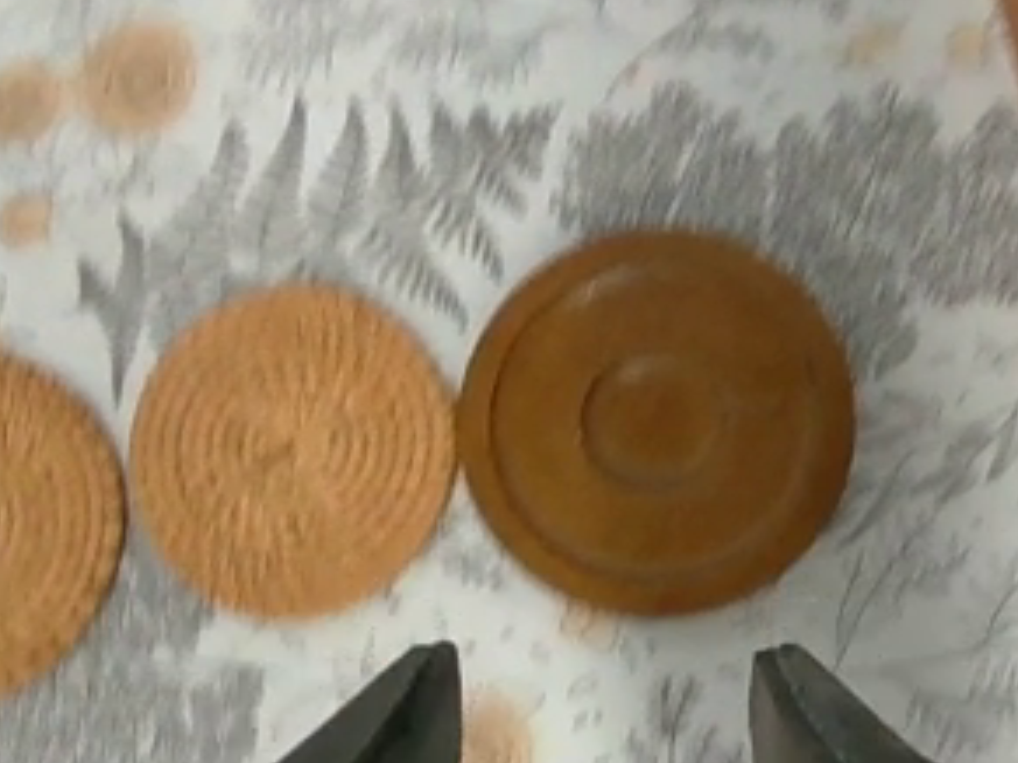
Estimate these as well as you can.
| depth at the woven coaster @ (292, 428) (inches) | 16 |
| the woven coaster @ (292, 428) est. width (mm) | 95 |
